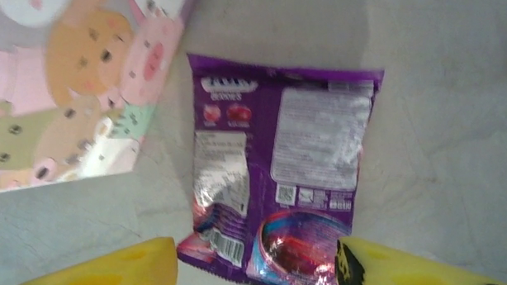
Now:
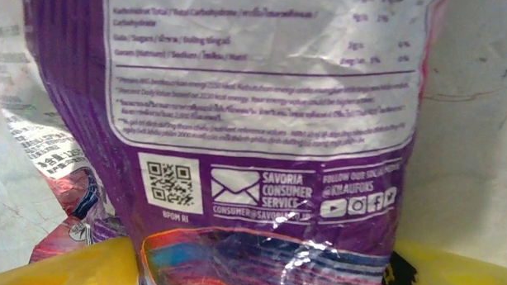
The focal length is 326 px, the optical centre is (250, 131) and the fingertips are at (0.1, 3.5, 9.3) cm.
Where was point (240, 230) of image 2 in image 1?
[304, 211]
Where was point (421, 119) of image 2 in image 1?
[358, 184]
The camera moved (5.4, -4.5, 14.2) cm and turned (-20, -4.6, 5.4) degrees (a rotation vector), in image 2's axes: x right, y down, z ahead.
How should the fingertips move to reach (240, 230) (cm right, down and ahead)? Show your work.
In image 1: (304, 211)
Lens distortion: small
Corrected for the turn = (304, 211) rotated by (20, 4.6, -5.4) degrees = (332, 89)
Disparity in y = 89 − 230 = -141 px
Pixels from centre = 89 − 131 = -42 px
Depth = (focal length × move down − pixels from centre × move ahead) ÷ disparity = (326 × (-4.5) − (-42) × 14.2) ÷ (-141) = (-1467 − (-596.4)) ÷ (-141) = -870.6 ÷ (-141) = 6.2 cm
Right of the camera = (x − centre x) × depth ÷ focal length = (240 − 250) × 6.2 ÷ 326 = -0.2 cm
Down from the camera = (y − centre y) × depth ÷ focal length = (230 − 131) × 6.2 ÷ 326 = 1.9 cm
From the fingertips = (right, down, depth) − fingertips = (-0.2, 1.9, 6.2) − (0.1, 3.5, 9.3) = (-0.3, -1.6, -3.1) cm
Between the fingers? no
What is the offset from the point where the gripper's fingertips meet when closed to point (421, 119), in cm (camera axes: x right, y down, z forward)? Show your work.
In image 1: (358, 184)
Lens distortion: small
Corrected for the turn = (358, 184) rotated by (20, 4.6, -5.4) degrees = (389, 57)
Disparity in y = 57 − 119 = -62 px
Pixels from centre = 57 − 131 = -74 px
Depth = (focal length × move down − pixels from centre × move ahead) ÷ disparity = (326 × (-4.5) − (-74) × 14.2) ÷ (-62) = (-1467 − (-1050.8)) ÷ (-62) = -416.2 ÷ (-62) = 6.7 cm
Right of the camera = (x − centre x) × depth ÷ focal length = (421 − 250) × 6.7 ÷ 326 = 3.5 cm
Down from the camera = (y − centre y) × depth ÷ focal length = (119 − 131) × 6.7 ÷ 326 = -0.2 cm
From the fingertips = (right, down, depth) − fingertips = (3.5, -0.2, 6.7) − (0.1, 3.5, 9.3) = (3.4, -3.7, -2.6) cm
Between the fingers? no
